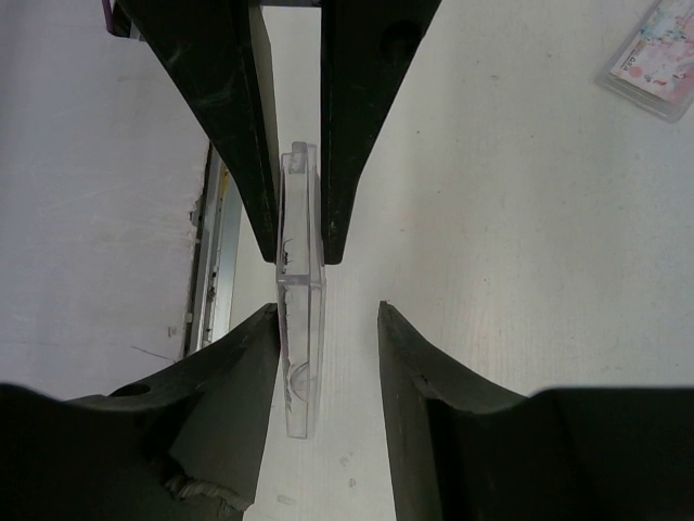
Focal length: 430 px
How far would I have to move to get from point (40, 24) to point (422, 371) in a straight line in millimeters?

It comes to 541 mm.

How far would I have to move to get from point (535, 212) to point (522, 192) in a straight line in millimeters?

It comes to 18 mm.

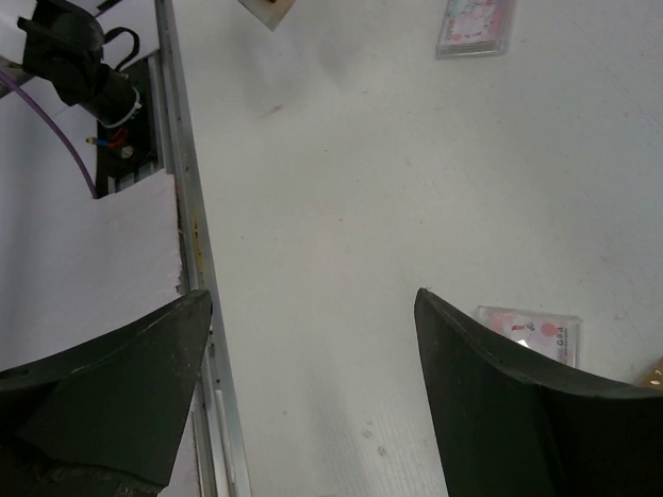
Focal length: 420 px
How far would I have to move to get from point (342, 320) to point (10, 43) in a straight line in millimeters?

It comes to 439 mm.

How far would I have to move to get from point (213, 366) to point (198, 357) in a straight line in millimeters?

It comes to 247 mm.

